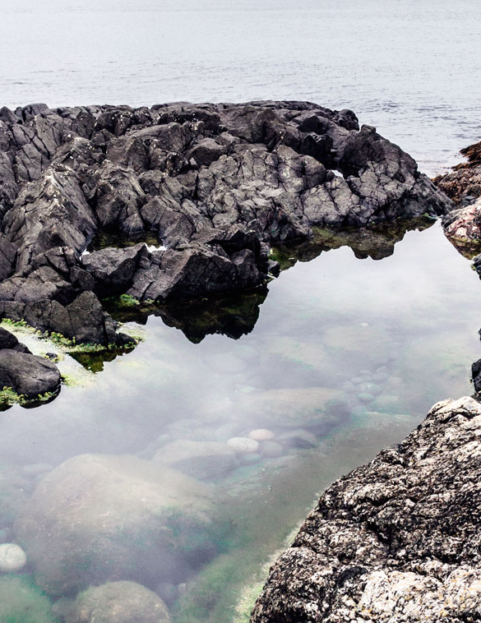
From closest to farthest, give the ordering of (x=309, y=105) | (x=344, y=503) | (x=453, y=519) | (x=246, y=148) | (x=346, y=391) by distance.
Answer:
(x=453, y=519) → (x=344, y=503) → (x=346, y=391) → (x=246, y=148) → (x=309, y=105)

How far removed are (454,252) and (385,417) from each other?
1852cm

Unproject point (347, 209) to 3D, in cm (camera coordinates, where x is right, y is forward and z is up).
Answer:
(631, 3936, 610)

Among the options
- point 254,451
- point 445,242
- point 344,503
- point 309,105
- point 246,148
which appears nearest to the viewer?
point 344,503

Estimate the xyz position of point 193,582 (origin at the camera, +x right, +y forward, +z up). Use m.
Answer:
(-0.94, 12.81, -5.37)

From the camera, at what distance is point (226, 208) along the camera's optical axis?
36694 mm

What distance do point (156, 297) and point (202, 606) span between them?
15.8 meters

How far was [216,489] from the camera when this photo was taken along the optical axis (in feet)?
50.6

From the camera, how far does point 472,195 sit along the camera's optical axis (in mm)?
43909

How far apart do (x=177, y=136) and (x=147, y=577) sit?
3741 centimetres

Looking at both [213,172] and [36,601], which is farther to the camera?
[213,172]

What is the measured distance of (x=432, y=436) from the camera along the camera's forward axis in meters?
12.0

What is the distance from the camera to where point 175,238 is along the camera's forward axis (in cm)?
3402

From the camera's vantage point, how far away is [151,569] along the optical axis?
509 inches

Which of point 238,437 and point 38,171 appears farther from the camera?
point 38,171

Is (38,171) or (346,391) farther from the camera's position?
(38,171)

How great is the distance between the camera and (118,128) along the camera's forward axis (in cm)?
5097

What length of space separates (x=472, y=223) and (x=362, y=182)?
7361 mm

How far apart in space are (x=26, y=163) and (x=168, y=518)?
33247mm

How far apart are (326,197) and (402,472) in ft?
98.3

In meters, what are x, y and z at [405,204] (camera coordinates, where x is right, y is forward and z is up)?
(10.21, 41.32, 6.67)

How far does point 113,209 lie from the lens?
35034mm

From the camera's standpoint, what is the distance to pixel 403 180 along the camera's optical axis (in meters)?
42.3
